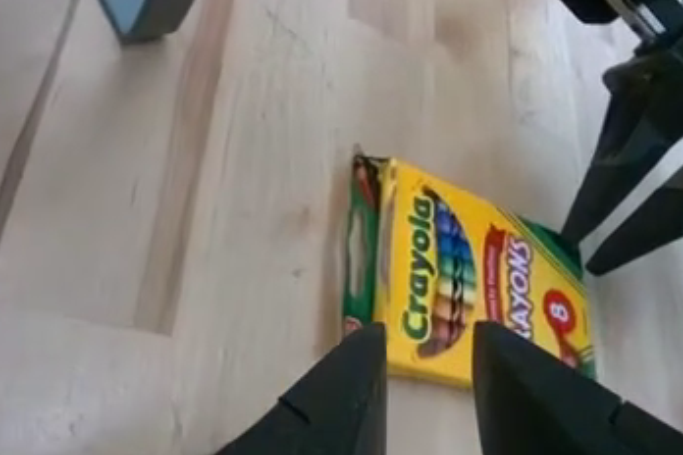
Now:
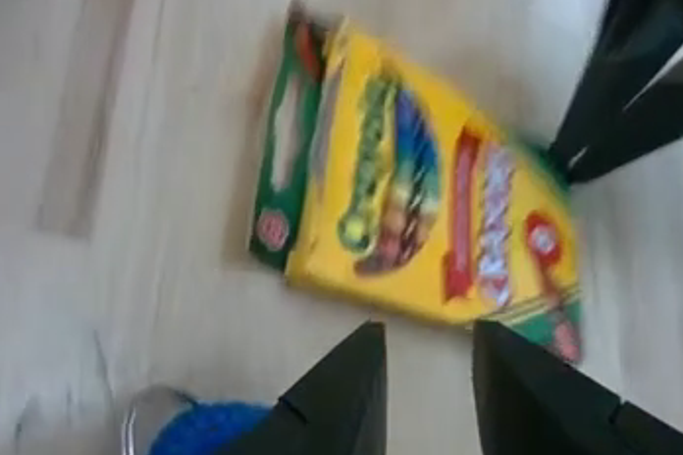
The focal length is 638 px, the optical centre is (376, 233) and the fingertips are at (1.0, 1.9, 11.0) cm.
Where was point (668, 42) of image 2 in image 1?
[654, 149]
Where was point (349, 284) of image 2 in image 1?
[413, 364]
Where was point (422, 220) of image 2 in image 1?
[465, 306]
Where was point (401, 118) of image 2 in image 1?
[440, 228]
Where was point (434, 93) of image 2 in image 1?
[463, 203]
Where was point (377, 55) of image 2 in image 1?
[419, 182]
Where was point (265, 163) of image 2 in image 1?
[346, 280]
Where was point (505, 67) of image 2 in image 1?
[514, 173]
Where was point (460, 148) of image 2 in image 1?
[487, 243]
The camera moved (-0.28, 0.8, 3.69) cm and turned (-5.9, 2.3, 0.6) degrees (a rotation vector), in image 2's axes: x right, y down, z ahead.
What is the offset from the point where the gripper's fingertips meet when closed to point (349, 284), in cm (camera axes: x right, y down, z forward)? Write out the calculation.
Same point in image 1: (413, 364)
Lens distortion: too large to triangulate
Estimated depth ~ 14.7 cm
Right of the camera = (x - centre x) * depth / focal length = (349 - 376) * 14.7 / 638 = -0.6 cm
Down from the camera = (y - centre y) * depth / focal length = (284 - 233) * 14.7 / 638 = 1.2 cm
Offset = (right, down, depth) - fingertips = (-0.6, 1.2, 14.7) - (1.0, 1.9, 11.0) = (-1.6, -0.7, 3.7) cm
Between the fingers? no
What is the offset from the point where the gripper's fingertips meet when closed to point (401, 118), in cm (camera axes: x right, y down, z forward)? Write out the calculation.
Same point in image 1: (440, 228)
Lens distortion: small
Corrected for the turn = (440, 228) rotated by (5.9, -2.3, -0.6) degrees = (414, 162)
Shift in y = 162 - 118 = 44 px
Pixels from centre = 162 - 233 = -71 px
Depth = (focal length * move down - pixels from centre * move ahead) / shift = (638 * 0.8 - (-71) * 3.69) / 44 = (510.4 - (-261.99)) / 44 = 772.39 / 44 = 17.6 cm
Right of the camera = (x - centre x) * depth / focal length = (401 - 376) * 17.6 / 638 = 0.7 cm
Down from the camera = (y - centre y) * depth / focal length = (118 - 233) * 17.6 / 638 = -3.2 cm
Offset = (right, down, depth) - fingertips = (0.7, -3.2, 17.6) - (1.0, 1.9, 11.0) = (-0.3, -5.1, 6.6) cm
Between the fingers? no
